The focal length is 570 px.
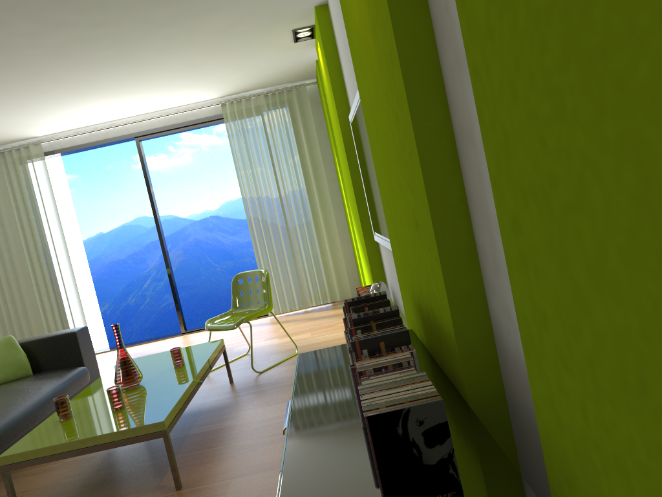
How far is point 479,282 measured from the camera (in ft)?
4.97

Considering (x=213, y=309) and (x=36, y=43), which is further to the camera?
(x=213, y=309)

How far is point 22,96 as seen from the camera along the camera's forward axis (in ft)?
16.2

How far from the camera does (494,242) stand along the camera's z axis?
4.39 ft

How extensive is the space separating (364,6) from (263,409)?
260 cm

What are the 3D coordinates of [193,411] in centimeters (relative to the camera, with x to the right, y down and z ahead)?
(-94, 111, 391)

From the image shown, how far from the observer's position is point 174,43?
4418 mm

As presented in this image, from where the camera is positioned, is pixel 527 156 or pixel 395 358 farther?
pixel 395 358

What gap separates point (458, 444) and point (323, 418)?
1.54 ft

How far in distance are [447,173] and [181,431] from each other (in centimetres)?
275

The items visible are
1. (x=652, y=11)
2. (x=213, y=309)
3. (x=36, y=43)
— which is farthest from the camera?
(x=213, y=309)

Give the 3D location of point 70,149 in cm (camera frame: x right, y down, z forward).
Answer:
(-306, -117, 675)

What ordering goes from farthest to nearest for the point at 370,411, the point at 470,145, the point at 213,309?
the point at 213,309 > the point at 470,145 > the point at 370,411

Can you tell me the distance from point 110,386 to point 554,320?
3440 millimetres

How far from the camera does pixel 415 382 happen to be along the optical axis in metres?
1.23

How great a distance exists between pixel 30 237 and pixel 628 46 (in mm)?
7277

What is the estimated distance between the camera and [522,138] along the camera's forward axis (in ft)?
2.46

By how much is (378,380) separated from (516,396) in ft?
1.21

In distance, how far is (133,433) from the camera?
272cm

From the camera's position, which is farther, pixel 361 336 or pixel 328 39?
pixel 328 39

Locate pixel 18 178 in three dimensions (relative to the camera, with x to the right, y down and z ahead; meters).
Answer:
(-3.64, -0.81, 6.68)

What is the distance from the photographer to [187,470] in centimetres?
296

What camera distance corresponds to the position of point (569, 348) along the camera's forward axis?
746 millimetres
